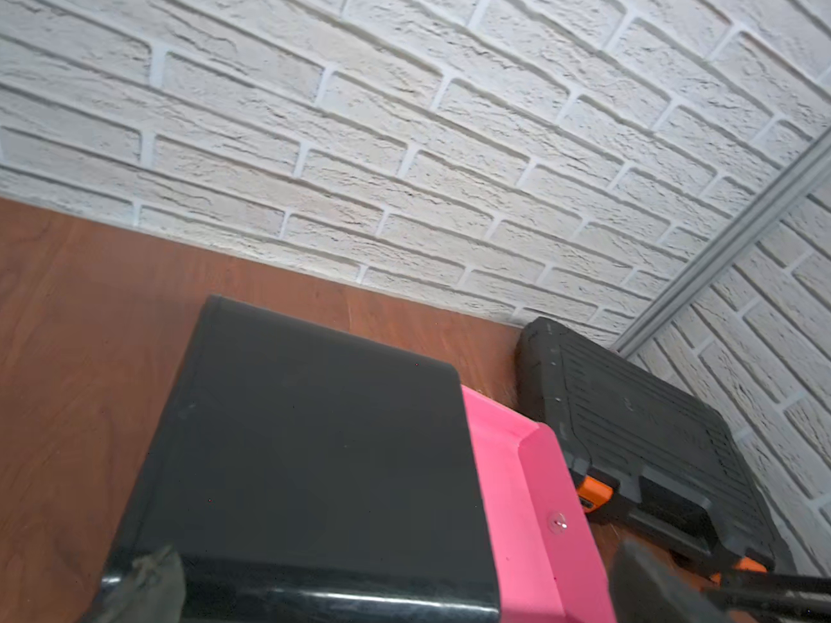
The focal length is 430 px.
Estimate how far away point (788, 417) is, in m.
0.65
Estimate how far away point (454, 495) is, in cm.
25.9
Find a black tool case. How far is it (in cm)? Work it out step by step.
Location: (644, 438)
Endpoints: (519, 389), (776, 530)
Apparent size = sqrt((776 - 519)**2 + (530 - 389)**2) = 293 px
Physical size ~ 37.2 cm
Depth = focal length * physical size / apparent size = 430 * 37.2 / 293 = 54.6 cm
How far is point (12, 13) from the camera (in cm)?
42.5
